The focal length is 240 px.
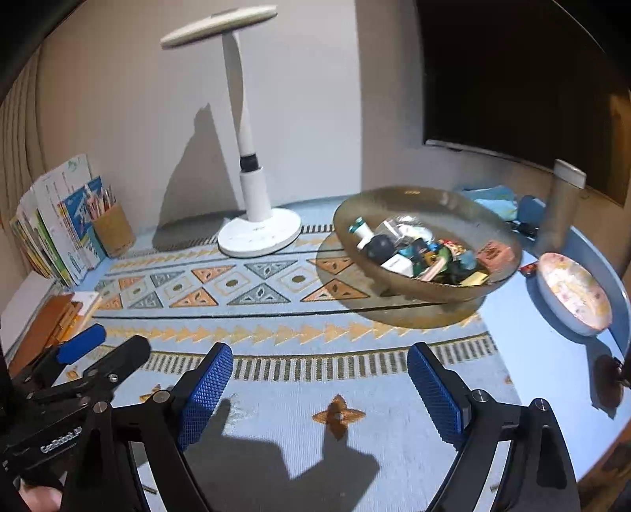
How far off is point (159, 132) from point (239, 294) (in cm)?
42.5

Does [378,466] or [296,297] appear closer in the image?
[378,466]

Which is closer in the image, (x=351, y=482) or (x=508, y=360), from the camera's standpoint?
(x=351, y=482)

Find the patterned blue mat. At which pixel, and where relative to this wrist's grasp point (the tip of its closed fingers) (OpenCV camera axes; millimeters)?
(276,315), offset (-52, 7, 160)

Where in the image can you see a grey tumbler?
(562, 208)

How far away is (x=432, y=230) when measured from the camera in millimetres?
385

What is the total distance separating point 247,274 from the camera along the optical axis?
0.355 m

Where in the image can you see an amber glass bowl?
(430, 293)

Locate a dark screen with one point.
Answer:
[512,78]

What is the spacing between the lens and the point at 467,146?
1.032ft

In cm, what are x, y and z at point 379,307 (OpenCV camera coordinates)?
(7.3, 3.4, 28.4)

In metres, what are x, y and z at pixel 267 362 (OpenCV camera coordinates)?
(-0.053, 0.087, 0.238)

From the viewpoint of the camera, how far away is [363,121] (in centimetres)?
39.0

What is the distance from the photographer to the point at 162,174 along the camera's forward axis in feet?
1.451

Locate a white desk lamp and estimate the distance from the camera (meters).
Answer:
(258, 232), 0.416 meters

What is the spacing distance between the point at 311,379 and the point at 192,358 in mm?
140

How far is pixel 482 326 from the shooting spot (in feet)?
0.786

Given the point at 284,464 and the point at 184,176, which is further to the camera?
the point at 184,176

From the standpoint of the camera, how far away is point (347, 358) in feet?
0.773

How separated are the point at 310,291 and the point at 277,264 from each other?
3.24 inches

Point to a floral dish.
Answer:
(574, 295)

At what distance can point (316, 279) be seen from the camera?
1.094 ft

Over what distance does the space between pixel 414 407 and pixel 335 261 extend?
235mm
